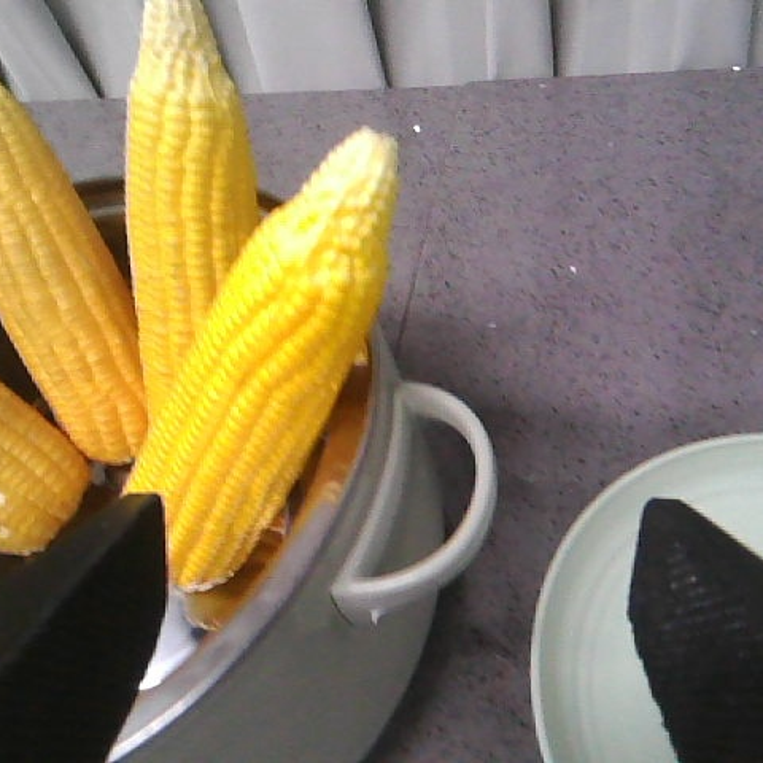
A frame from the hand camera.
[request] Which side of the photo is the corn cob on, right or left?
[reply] left
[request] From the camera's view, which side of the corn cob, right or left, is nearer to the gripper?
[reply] right
